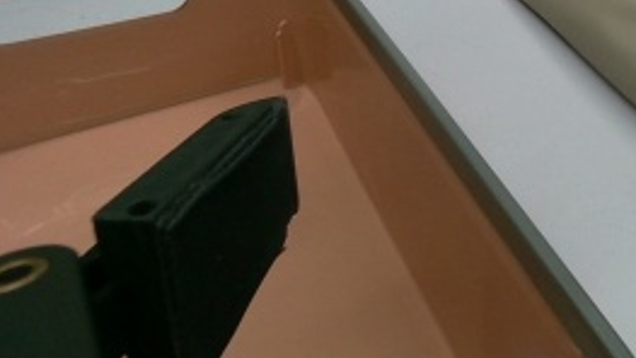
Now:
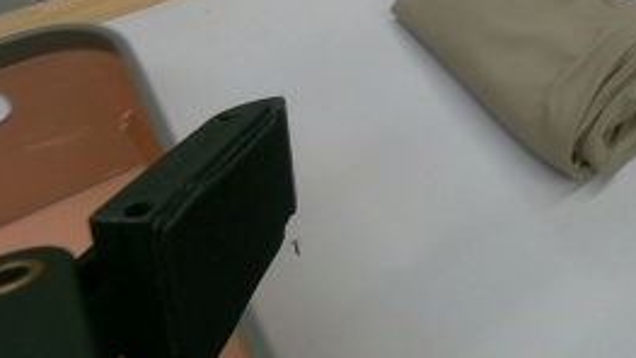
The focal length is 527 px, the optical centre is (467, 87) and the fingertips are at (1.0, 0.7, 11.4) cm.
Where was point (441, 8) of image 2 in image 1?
out of view
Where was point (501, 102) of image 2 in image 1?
[624, 67]
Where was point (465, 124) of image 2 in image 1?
[580, 87]
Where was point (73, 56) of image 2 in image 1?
out of view
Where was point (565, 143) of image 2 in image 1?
out of view
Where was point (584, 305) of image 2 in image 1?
out of view
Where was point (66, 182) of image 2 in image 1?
[202, 84]
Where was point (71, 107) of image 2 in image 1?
[237, 7]
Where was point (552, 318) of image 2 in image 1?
out of view
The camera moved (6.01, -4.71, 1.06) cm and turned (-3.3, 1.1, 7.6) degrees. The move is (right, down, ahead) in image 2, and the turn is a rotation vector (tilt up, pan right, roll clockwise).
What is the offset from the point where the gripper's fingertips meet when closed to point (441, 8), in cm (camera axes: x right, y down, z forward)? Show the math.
Match in image 1: out of view, so can't triangulate
Depth by eye ≈ 33.1 cm
Right of the camera = (x − centre x) × depth ÷ focal length = (441 − 467) × 33.1 ÷ 527 = -1.6 cm
Down from the camera = (y − centre y) × depth ÷ focal length = (8 − 87) × 33.1 ÷ 527 = -5.0 cm
Offset = (right, down, depth) − fingertips = (-1.6, -5.0, 33.1) − (1.0, 0.7, 11.4) = (-2.6, -5.7, 21.7) cm
If I closed now, would that point be between the fingertips? no
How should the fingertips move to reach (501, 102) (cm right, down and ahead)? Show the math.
Match in image 1: (624, 67)
Lens distortion: small
With the camera's turn undone = (624, 67) rotated by (3.3, -1.1, -7.6) degrees = (608, 17)
Parallax in x = 608 − 501 = 107 px
Pixels from centre = 608 − 467 = 141 px
Depth = (focal length × move right − pixels from centre × move ahead) ÷ parallax = (527 × 6.01 − 141 × 1.06) ÷ 107 = (3167.27 − 149.46) ÷ 107 = 3017.81 ÷ 107 = 28.2 cm
Right of the camera = (x − centre x) × depth ÷ focal length = (501 − 467) × 28.2 ÷ 527 = 1.8 cm
Down from the camera = (y − centre y) × depth ÷ focal length = (102 − 87) × 28.2 ÷ 527 = 0.8 cm
Offset = (right, down, depth) − fingertips = (1.8, 0.8, 28.2) − (1.0, 0.7, 11.4) = (0.8, 0.1, 16.8) cm
If I closed now, would that point be between the fingertips? no
